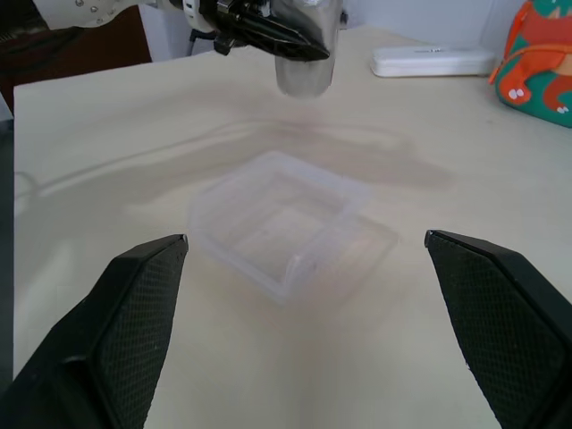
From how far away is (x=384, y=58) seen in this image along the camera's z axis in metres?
0.59

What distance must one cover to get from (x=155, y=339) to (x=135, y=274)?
1.7 cm

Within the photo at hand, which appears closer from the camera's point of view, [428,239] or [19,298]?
[428,239]

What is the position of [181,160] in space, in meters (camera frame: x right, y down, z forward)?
(-0.110, -0.059, 0.388)

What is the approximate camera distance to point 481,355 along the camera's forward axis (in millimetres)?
74

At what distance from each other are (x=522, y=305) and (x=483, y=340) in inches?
0.58

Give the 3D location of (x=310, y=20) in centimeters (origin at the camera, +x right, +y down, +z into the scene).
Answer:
(2.2, -14.5, 26.1)

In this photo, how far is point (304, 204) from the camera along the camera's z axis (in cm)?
33.1

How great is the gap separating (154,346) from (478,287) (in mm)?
71

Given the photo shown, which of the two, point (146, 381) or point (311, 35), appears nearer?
point (146, 381)

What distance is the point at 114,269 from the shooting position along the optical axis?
72 millimetres

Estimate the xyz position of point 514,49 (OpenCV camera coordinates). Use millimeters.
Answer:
(319, -225, 477)

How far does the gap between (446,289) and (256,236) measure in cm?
21.8

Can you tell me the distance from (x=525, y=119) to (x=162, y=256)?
546 mm

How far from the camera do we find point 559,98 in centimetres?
43.2

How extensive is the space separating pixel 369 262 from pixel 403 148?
190 mm

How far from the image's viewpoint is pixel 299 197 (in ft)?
1.11

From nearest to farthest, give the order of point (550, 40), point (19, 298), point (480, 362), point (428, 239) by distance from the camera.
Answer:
point (480, 362), point (428, 239), point (19, 298), point (550, 40)

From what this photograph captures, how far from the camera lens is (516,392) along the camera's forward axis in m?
0.06

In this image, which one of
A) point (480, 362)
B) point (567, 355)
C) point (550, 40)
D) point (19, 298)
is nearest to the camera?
point (567, 355)

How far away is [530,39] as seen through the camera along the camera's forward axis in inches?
18.42

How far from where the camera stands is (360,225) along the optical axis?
1.014ft

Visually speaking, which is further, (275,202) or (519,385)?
(275,202)
